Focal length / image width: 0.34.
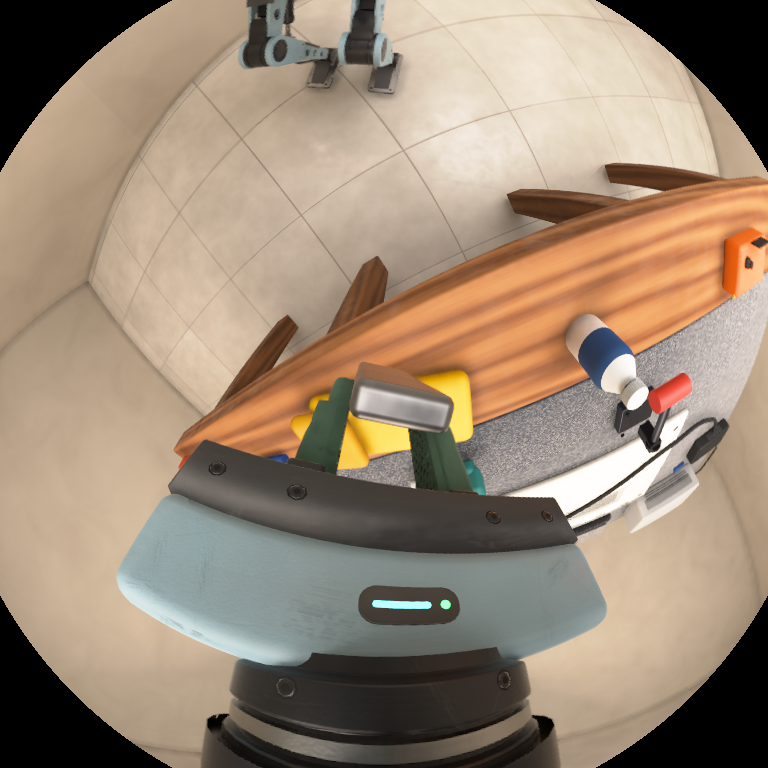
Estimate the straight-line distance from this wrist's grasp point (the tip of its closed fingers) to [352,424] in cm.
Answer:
24.9

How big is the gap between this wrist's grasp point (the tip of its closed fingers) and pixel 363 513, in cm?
10.0

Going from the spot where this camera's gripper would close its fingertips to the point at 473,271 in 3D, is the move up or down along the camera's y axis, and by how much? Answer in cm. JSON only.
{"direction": "up", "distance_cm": 14.8}

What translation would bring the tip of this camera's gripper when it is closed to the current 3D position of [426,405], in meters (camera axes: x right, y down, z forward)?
(0.015, -0.003, -0.069)

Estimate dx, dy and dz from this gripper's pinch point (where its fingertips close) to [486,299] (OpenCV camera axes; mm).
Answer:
(124, -111, 136)

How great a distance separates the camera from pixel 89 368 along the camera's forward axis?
0.89 metres

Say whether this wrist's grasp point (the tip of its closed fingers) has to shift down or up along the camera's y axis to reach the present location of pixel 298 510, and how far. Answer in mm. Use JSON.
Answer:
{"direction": "down", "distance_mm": 17}

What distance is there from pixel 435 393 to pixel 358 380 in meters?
0.03

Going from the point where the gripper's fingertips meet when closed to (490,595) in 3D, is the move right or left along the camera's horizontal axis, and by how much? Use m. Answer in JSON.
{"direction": "right", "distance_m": 0.023}

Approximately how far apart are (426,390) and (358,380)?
0.02m

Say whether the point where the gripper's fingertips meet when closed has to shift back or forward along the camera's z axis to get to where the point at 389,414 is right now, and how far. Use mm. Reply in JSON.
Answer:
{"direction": "back", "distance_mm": 69}

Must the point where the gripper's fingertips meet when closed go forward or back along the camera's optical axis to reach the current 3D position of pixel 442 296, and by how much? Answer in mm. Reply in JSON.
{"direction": "forward", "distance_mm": 140}

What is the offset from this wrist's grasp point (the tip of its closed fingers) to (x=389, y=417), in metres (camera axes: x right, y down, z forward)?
(0.003, 0.001, -0.069)

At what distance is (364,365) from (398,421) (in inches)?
2.98

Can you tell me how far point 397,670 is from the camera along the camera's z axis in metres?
0.02

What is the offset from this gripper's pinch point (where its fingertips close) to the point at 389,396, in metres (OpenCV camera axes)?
(0.003, -0.006, -0.070)

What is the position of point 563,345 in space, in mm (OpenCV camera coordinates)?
(258, -55, 317)

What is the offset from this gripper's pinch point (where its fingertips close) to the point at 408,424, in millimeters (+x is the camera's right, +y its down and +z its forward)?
(9, 3, -68)

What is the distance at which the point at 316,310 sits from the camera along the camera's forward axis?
1.10 meters

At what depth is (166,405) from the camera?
138.2cm
